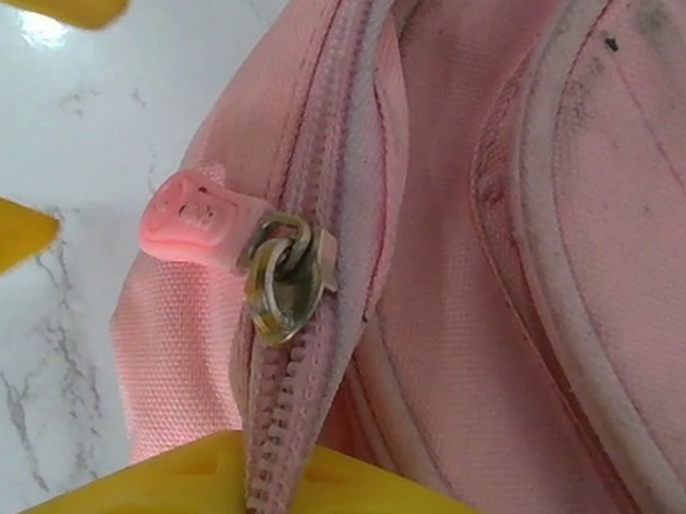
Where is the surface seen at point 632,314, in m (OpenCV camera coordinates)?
(0.041, 0.008, 0.105)

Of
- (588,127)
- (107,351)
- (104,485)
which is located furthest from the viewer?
(107,351)

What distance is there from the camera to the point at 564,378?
0.348 feet

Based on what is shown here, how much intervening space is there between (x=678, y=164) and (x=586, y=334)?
0.102 feet

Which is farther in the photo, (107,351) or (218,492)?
(107,351)

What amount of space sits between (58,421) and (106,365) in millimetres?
22

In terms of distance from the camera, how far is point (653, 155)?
0.109 metres

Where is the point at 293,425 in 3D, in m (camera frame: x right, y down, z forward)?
(-0.005, 0.017, 0.071)

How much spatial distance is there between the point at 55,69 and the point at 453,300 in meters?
0.163

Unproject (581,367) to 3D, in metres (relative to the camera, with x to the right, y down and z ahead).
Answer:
(0.033, 0.015, 0.103)

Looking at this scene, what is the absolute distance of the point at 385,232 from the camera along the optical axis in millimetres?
79

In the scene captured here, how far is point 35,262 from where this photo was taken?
0.680 ft

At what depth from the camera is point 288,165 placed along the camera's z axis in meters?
0.081

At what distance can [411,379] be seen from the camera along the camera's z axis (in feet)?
0.367

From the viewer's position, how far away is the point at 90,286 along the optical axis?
8.22 inches

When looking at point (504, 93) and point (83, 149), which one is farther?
point (83, 149)

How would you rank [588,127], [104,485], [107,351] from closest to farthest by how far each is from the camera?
[104,485] → [588,127] → [107,351]

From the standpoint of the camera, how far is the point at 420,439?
0.365ft

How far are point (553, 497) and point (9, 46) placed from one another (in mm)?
201

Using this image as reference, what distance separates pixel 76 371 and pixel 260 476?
0.506 feet

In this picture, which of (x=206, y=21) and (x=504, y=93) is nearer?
(x=504, y=93)

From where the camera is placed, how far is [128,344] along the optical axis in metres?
0.106

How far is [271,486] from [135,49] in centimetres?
17.8
